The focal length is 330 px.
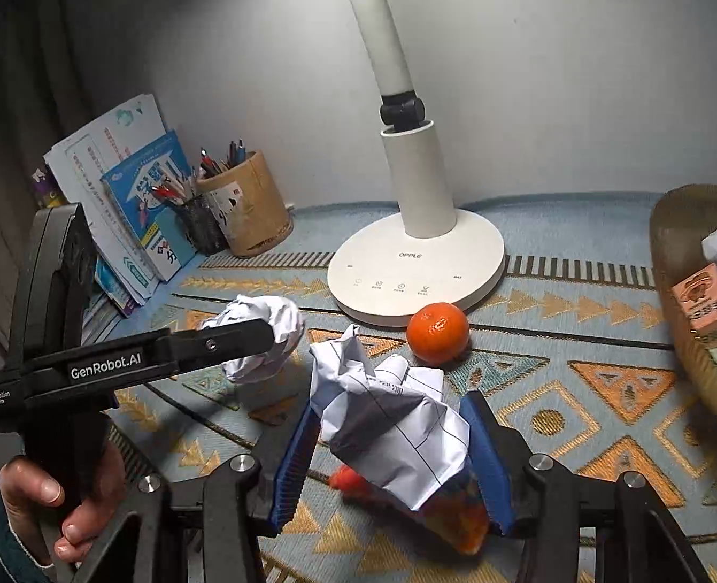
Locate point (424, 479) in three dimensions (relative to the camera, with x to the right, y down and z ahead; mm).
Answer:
(19, 56, 85)

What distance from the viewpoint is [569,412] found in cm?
14.8

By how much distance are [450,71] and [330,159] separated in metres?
0.182

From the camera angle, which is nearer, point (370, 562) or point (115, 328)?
point (370, 562)

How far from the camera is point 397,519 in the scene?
0.139 m

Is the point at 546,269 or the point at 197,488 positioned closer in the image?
the point at 197,488

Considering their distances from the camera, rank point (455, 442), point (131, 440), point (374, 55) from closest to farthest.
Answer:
point (455, 442)
point (374, 55)
point (131, 440)

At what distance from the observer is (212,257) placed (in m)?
0.478

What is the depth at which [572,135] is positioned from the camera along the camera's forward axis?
0.234 meters

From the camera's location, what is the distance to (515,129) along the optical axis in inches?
10.29

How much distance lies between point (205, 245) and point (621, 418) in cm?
55.2

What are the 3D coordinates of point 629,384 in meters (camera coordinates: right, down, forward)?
(0.162, 0.054, 0.143)

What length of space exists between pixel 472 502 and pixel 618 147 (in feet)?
1.035

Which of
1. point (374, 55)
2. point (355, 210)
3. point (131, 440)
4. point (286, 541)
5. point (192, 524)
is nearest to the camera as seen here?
point (192, 524)

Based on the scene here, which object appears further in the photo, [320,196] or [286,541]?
[320,196]

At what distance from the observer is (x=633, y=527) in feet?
0.124

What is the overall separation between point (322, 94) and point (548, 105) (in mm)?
237

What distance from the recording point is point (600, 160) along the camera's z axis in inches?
9.19

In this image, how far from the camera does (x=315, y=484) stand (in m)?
0.168

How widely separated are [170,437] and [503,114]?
1.362 ft

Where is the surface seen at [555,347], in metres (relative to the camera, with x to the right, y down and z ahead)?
(0.127, 0.035, 0.184)

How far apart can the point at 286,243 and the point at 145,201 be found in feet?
0.836

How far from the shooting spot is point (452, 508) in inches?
4.48
